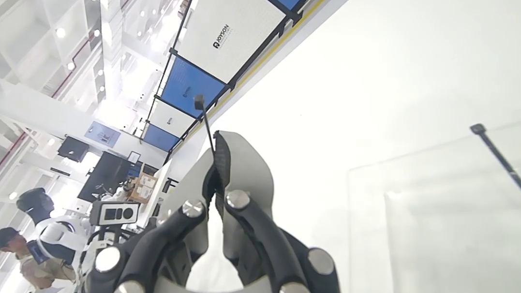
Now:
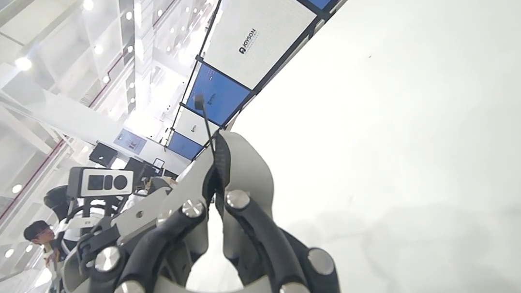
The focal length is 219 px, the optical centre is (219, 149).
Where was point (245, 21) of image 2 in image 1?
[218, 15]
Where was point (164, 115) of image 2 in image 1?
[137, 105]
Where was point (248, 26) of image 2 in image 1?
[221, 22]
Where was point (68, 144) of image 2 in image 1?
[31, 137]
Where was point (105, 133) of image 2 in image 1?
[74, 126]
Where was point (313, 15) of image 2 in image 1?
[283, 15]
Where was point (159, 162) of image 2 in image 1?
[135, 155]
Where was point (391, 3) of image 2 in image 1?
[320, 74]
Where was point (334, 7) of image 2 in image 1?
[301, 8]
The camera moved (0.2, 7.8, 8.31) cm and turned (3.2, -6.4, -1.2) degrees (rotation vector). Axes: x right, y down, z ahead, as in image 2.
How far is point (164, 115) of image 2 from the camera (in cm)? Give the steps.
In image 1: (137, 105)
Lens distortion: small
Corrected for the turn = (137, 105) rotated by (-3.2, 6.4, 1.2) degrees = (165, 117)
Parallax in y = 117 - 115 = 2 px, too small to triangulate
Depth by eye ≈ 780.7 cm
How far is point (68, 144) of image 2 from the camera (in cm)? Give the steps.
In image 1: (31, 137)
Lens distortion: too large to triangulate
Depth by eye ≈ 690.3 cm
